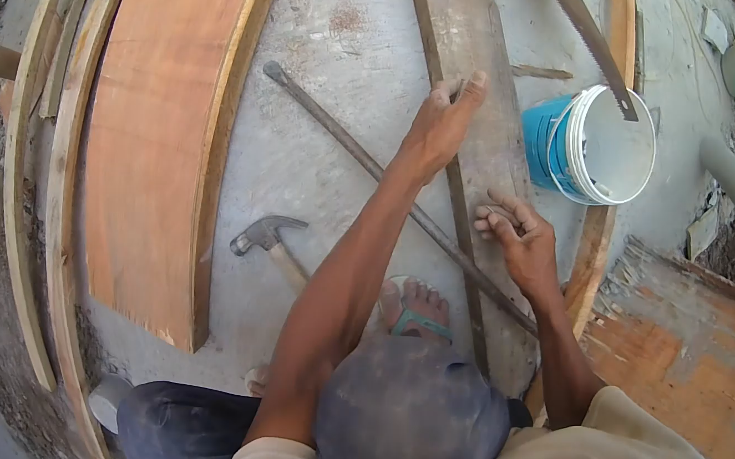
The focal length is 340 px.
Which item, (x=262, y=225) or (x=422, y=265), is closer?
(x=262, y=225)

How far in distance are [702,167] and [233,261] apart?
114.8cm

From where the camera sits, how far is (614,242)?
0.635m

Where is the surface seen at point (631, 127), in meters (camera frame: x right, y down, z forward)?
(0.428, -0.156, 0.416)

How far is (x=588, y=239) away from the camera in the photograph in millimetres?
527

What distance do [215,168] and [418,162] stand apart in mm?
326

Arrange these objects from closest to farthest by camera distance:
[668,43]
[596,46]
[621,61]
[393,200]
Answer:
[393,200] → [596,46] → [621,61] → [668,43]

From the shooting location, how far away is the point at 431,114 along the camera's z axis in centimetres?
34.0

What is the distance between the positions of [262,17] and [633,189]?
645 millimetres

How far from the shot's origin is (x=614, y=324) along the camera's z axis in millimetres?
558

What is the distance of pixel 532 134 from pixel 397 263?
311 mm

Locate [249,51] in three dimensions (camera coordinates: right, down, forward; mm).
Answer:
(-193, -268, 460)

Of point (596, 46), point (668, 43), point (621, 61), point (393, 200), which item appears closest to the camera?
point (393, 200)

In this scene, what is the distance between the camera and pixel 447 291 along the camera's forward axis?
1.944ft

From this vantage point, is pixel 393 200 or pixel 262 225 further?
pixel 262 225

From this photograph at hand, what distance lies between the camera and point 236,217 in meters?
0.543

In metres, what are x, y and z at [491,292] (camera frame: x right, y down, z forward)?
(0.189, 0.102, 0.502)

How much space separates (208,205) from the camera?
498 millimetres

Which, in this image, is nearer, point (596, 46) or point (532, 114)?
point (596, 46)

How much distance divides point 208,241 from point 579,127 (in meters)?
0.578

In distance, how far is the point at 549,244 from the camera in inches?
14.94

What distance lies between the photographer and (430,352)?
230 millimetres

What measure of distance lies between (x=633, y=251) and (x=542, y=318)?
0.412 metres
